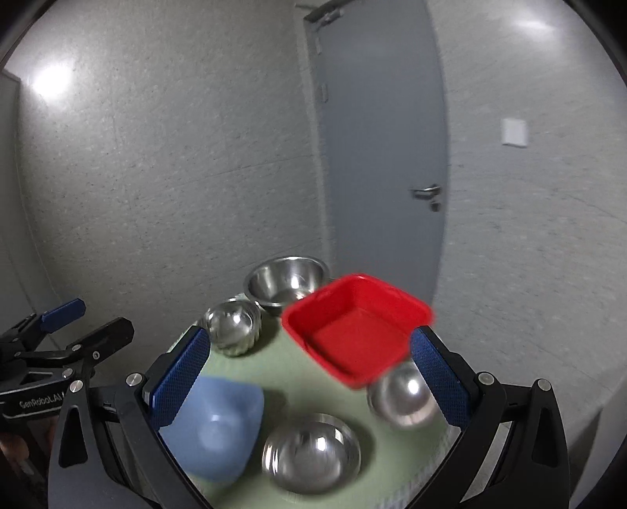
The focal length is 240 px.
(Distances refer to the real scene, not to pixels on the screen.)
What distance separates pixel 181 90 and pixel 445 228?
62.62 inches

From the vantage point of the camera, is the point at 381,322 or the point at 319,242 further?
the point at 319,242

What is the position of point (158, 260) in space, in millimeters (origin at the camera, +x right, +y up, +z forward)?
(-967, 0, 1340)

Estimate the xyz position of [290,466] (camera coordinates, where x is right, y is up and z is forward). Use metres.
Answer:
(-0.025, -0.257, 0.219)

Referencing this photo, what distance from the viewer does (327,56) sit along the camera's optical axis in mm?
1088

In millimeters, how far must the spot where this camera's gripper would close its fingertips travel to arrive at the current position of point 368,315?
372

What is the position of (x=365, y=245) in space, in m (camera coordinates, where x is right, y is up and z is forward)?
(0.317, 0.082, 1.354)

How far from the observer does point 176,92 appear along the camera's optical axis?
3.404 feet

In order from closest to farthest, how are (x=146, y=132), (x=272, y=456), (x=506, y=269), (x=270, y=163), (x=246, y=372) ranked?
(x=272, y=456)
(x=246, y=372)
(x=506, y=269)
(x=146, y=132)
(x=270, y=163)

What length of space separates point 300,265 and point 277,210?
1161mm

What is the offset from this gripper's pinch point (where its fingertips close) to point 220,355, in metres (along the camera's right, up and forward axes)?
(-0.172, -0.145, 0.286)

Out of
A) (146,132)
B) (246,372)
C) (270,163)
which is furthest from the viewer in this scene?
(270,163)

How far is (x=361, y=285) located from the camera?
0.469 meters

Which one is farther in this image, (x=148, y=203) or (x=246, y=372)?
(x=148, y=203)

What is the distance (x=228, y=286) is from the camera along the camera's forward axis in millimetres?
1677

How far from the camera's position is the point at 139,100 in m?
0.927

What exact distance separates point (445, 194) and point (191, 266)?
4.892ft

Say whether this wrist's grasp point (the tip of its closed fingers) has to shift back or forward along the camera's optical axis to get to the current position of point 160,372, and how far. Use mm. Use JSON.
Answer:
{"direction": "back", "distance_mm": 56}

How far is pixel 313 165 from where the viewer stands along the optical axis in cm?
171.6

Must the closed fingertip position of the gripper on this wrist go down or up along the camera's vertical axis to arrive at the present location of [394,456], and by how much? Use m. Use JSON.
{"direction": "down", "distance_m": 0.209}

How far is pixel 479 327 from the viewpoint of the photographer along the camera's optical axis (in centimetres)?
70.5

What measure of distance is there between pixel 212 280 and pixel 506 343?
66.55 inches

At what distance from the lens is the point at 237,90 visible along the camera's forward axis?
48.47 inches

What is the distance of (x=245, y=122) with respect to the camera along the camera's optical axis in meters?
1.343

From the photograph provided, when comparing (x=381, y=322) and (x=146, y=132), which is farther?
(x=146, y=132)

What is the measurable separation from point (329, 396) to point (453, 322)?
74.5cm

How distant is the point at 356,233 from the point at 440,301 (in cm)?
67.4
